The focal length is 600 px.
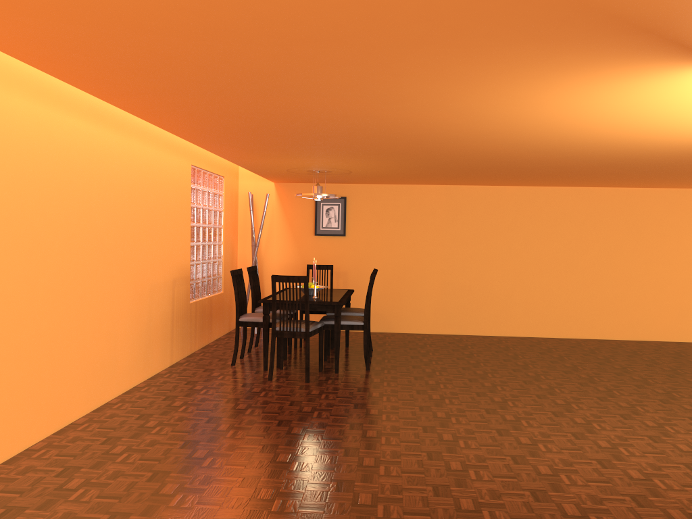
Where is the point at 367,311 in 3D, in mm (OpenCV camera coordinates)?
(175, 431, 4935)

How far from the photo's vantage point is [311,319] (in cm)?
702

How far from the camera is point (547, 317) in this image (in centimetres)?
682

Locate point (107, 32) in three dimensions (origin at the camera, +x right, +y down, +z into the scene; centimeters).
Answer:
(-74, -71, 187)

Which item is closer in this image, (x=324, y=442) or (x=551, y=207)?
(x=324, y=442)

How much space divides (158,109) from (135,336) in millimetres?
1884

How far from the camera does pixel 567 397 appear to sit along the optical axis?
422cm

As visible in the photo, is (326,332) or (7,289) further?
(326,332)

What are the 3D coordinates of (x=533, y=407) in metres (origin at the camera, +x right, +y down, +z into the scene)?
(1.23, 0.97, 3.94)

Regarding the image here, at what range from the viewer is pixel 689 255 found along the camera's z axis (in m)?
6.68

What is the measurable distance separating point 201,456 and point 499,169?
3539 millimetres

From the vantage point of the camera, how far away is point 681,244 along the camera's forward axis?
6679mm

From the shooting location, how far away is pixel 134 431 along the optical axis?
3.30m

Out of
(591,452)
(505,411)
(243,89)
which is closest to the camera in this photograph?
(243,89)

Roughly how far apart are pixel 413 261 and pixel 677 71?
15.8 ft

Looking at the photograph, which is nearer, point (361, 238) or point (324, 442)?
point (324, 442)

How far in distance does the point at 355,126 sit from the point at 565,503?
2137 mm

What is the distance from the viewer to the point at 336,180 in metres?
6.51

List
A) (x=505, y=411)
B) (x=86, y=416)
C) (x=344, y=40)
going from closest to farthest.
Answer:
(x=344, y=40) < (x=86, y=416) < (x=505, y=411)

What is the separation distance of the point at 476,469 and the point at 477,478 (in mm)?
107

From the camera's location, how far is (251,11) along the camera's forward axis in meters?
1.67

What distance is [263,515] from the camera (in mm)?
2338

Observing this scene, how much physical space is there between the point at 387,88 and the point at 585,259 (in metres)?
5.01
